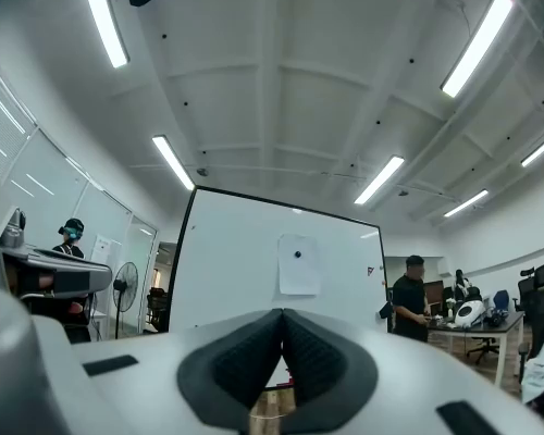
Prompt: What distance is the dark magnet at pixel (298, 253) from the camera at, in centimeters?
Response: Roughly 82.8 cm

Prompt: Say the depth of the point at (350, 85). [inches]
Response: Roughly 77.3 in

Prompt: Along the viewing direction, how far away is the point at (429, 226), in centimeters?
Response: Roughly 445.6 cm

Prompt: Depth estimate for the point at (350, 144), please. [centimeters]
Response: Roughly 282.3 cm

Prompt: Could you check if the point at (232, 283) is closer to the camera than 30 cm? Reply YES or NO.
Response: NO

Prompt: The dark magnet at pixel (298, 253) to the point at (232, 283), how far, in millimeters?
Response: Roughly 361 mm

